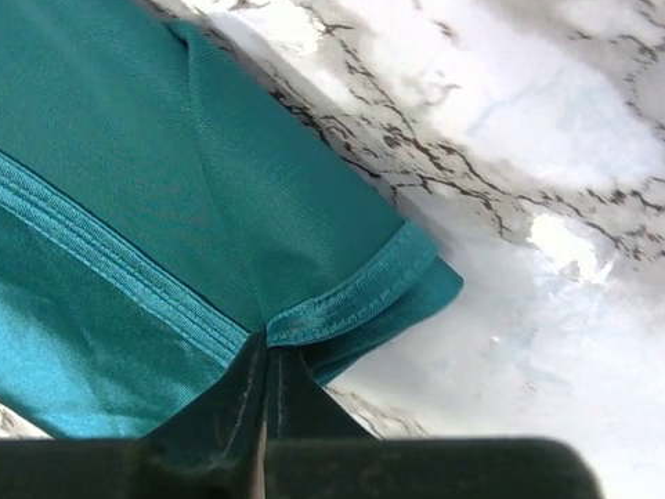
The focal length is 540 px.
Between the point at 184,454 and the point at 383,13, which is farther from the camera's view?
the point at 383,13

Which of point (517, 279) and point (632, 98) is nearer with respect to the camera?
point (632, 98)

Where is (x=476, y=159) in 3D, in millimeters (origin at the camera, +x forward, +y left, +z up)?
(113, -29, 18)

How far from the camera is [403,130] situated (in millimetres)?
114

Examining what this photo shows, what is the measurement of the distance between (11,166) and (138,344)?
2.47 inches

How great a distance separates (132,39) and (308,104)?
0.040m

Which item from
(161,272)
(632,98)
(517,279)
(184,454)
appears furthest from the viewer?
(161,272)

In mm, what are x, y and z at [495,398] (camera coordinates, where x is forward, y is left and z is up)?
(144, -43, -39)

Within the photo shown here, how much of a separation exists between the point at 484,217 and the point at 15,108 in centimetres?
11.7

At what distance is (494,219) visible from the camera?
0.118 meters

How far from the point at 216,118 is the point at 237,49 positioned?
1.7 centimetres

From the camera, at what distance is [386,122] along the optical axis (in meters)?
0.114

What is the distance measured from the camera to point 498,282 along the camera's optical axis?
4.95 inches

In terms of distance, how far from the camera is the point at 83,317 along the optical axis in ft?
0.541

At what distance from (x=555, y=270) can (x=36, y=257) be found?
142 millimetres

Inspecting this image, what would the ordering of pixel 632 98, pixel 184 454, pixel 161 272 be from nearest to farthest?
1. pixel 184 454
2. pixel 632 98
3. pixel 161 272

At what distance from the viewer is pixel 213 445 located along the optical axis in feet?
0.240

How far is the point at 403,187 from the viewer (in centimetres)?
12.0

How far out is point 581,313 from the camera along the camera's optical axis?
4.87 inches

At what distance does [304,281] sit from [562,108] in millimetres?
59

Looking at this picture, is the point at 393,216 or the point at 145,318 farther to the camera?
the point at 145,318

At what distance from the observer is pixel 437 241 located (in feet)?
0.408

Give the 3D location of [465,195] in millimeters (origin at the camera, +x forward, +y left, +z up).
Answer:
(117, -28, 11)
